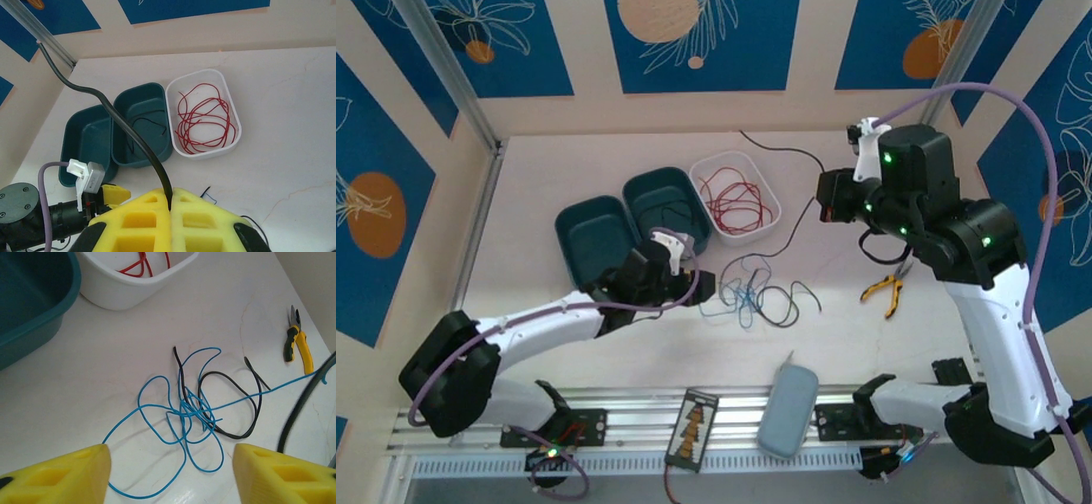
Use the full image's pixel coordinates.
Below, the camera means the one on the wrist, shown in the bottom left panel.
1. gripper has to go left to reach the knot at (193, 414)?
No
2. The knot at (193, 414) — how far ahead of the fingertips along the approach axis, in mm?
Around 127 millimeters forward.
